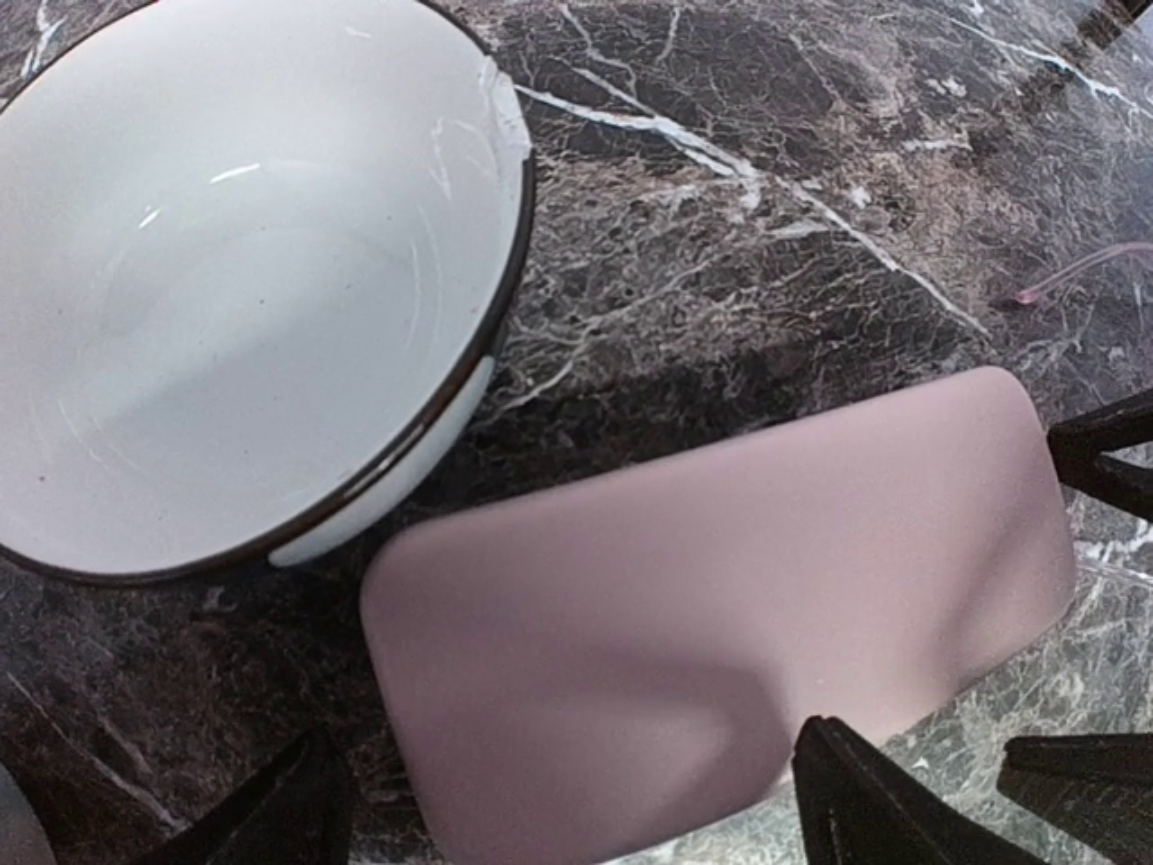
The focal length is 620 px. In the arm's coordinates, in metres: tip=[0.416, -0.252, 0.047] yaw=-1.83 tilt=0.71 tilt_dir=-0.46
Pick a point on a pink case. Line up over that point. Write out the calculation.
Pink case: pixel (606, 653)
Going straight down, the gripper lands at: (574, 760)
Offset right in the picture ≈ 0.006 m
Offset up in the picture ≈ 0.018 m
Picture right, in the arm's axes = (cos(yaw), sin(yaw)) = (cos(-1.83), sin(-1.83)) = (-0.256, -0.967)
Picture up, in the arm's axes = (-sin(yaw), cos(yaw)) = (0.967, -0.256)
Move = offset right · picture right + offset up · picture up = 0.006 · (-0.256, -0.967) + 0.018 · (0.967, -0.256) = (0.016, -0.010) m
New position = tip + move = (0.416, -0.252) + (0.016, -0.010) = (0.432, -0.262) m
Distance to move = √(0.016² + (-0.010)²) = 0.019 m
Lined up already (within 0.02 m)? 0.019 < 0.02, so yes
